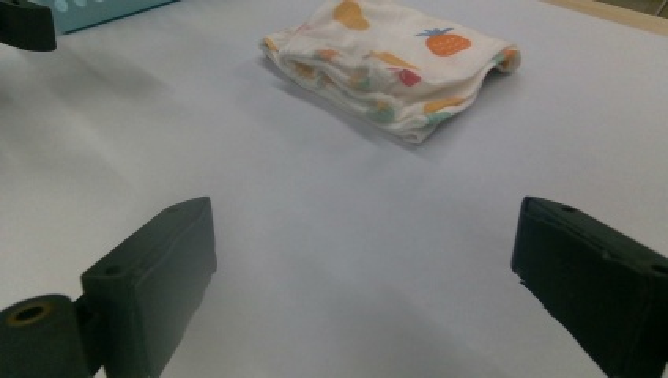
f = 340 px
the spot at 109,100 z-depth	23.9 centimeters
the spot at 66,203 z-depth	17.9 centimeters
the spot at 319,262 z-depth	15.4 centimeters
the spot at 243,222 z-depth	16.9 centimeters
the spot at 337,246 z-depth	15.8 centimeters
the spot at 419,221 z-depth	16.6 centimeters
